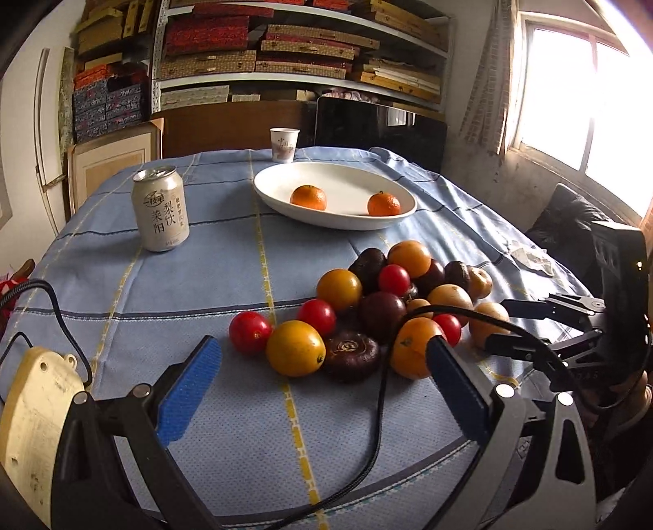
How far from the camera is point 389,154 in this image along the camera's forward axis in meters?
0.722

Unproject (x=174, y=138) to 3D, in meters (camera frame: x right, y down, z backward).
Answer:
(-0.802, -0.704, -1.051)

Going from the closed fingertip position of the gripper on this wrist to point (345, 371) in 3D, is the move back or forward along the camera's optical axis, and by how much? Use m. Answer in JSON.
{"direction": "forward", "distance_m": 0.022}

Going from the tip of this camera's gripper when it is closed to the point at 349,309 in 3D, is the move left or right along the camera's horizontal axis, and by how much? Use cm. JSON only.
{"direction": "right", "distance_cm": 2.1}

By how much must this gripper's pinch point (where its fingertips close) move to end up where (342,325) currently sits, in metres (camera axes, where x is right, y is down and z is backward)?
(0.015, 0.009, -0.060)

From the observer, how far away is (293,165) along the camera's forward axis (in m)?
0.449

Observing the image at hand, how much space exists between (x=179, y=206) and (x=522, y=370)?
38.2cm

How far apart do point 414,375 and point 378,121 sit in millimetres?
1522

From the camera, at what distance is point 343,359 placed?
6.10 inches

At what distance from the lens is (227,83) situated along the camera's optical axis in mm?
1057

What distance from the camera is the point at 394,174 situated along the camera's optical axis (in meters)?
0.584

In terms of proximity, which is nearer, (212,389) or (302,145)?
(212,389)

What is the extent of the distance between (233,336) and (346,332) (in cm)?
7.9

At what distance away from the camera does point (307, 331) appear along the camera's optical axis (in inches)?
6.03

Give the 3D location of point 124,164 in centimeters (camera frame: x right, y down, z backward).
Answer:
(-105.9, -55.6, -93.5)

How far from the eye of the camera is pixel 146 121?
951mm

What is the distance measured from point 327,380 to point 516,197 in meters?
1.649

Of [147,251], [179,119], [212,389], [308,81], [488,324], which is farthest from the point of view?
[308,81]

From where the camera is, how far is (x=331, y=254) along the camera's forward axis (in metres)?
0.283

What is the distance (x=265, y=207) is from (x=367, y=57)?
1.611m

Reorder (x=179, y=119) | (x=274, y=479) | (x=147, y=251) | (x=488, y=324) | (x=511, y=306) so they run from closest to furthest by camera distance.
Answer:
1. (x=274, y=479)
2. (x=488, y=324)
3. (x=511, y=306)
4. (x=147, y=251)
5. (x=179, y=119)

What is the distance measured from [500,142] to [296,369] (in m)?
1.641

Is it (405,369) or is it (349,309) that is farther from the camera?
(349,309)

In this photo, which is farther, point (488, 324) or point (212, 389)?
point (488, 324)

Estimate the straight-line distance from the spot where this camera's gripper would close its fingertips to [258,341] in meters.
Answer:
0.051

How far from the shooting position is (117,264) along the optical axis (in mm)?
220

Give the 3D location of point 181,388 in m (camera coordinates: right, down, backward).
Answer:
(-0.050, 0.042, -0.071)
